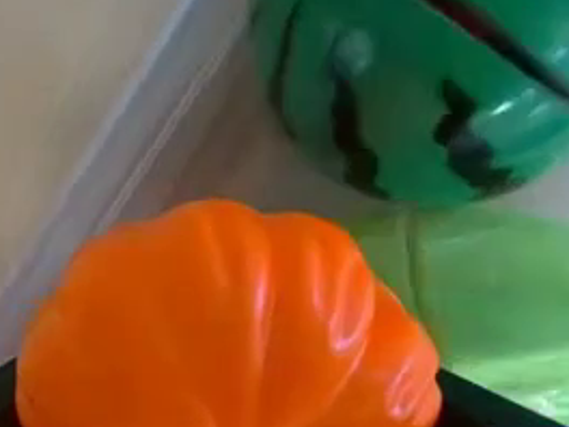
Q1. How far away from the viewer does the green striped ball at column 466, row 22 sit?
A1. approximately 10.6 centimeters

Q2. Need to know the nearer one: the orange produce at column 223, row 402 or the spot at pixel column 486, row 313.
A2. the orange produce at column 223, row 402

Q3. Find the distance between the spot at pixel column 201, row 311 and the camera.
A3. approximately 7.4 centimeters

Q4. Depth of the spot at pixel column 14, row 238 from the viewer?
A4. approximately 14.6 centimeters

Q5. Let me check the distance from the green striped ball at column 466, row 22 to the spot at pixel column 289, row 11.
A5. approximately 2.7 centimeters

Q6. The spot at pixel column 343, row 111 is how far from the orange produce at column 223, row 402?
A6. approximately 5.8 centimeters

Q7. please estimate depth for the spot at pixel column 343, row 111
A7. approximately 11.5 centimeters

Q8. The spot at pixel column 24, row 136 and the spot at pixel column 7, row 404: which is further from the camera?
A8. the spot at pixel column 24, row 136

